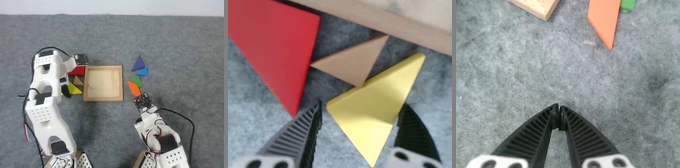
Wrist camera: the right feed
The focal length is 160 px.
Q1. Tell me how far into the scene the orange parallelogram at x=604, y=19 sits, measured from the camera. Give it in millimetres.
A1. 154 millimetres

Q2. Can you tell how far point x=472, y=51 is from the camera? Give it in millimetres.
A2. 154 millimetres

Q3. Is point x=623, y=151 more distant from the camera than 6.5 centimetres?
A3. yep

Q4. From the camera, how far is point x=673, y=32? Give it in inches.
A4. 6.5 inches

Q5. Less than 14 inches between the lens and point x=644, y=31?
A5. yep

